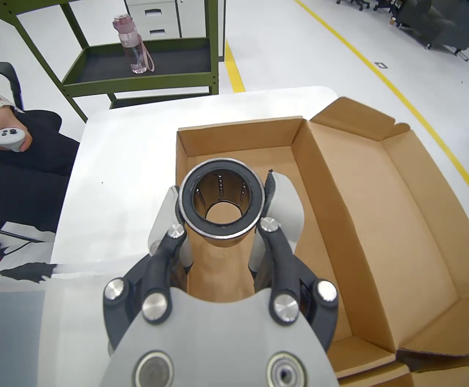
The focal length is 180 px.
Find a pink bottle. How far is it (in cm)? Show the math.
Position in the image: (133, 43)
Edges: (123, 48), (142, 40)
Span in pixels = √((142 − 123)² + (48 − 40)²) = 21 px
Actual span ≈ 8.3 cm
Distance = focal length × actual span ÷ span in pixels = 180 × 8.3 ÷ 21 = 71.1 cm
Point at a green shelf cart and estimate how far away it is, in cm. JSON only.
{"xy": [171, 80], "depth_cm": 70.0}
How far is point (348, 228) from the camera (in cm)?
20.6
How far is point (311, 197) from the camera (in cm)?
27.8
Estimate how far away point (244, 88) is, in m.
1.328
